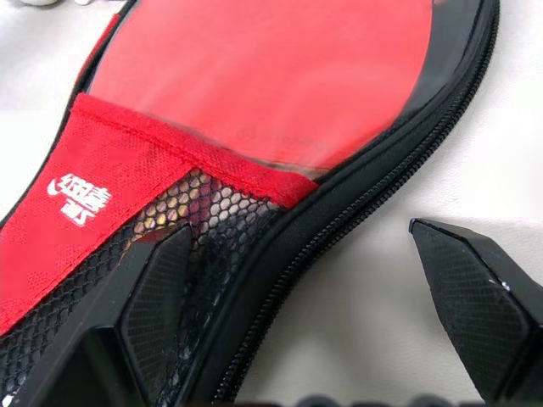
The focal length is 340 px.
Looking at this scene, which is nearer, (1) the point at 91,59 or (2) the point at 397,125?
(2) the point at 397,125

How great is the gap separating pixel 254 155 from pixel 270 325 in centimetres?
5.3

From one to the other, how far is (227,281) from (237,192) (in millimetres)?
27

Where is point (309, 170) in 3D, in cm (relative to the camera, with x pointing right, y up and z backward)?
(1.2, 1.0, -10.1)

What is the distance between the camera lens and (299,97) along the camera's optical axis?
4.57 inches

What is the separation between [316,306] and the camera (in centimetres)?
10.7

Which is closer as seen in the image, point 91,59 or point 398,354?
point 398,354

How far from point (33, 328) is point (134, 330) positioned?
70mm

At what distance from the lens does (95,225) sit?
4.60 inches

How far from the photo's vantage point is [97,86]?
15.2 cm

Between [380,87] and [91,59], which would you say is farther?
[91,59]

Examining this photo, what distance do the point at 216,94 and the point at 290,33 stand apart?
0.126 feet

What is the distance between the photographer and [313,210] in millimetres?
94

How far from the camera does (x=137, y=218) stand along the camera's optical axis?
4.33 inches

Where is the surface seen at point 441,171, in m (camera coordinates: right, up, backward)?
(0.058, 0.011, -0.112)

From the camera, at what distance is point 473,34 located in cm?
10.8

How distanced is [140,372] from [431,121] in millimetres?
103

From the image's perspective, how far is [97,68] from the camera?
0.524 ft

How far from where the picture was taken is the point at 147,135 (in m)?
0.123

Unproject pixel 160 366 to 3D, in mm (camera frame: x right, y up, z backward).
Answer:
(-23, -36, -73)

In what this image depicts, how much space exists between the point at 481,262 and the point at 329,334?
0.051 metres
